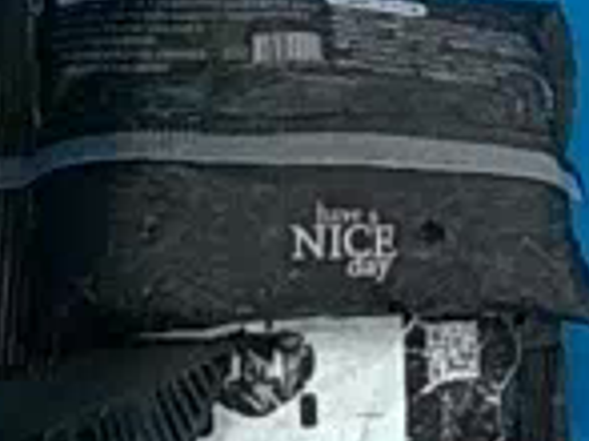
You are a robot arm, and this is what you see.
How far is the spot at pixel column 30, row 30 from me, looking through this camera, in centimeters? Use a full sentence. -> The distance between the lens and the spot at pixel column 30, row 30 is 19.7 centimeters.
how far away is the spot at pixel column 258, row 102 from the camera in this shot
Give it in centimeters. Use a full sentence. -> In this image, the depth of the spot at pixel column 258, row 102 is roughly 19.0 centimeters.
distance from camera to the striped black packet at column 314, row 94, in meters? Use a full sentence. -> Relative to the camera, the striped black packet at column 314, row 94 sits at a depth of 0.193 meters.
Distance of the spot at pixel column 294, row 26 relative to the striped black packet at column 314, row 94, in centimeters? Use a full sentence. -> The segment joining the striped black packet at column 314, row 94 and the spot at pixel column 294, row 26 has a length of 1.6 centimeters.
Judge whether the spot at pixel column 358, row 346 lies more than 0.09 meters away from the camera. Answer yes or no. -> Yes.
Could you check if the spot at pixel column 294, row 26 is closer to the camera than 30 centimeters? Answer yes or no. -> Yes.
